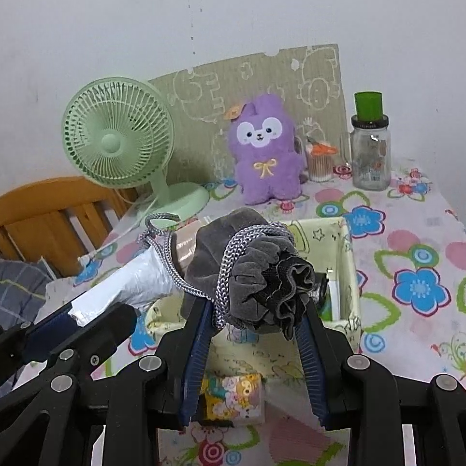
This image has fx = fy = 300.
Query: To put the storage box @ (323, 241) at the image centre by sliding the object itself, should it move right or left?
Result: left
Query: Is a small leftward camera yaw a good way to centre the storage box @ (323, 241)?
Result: no
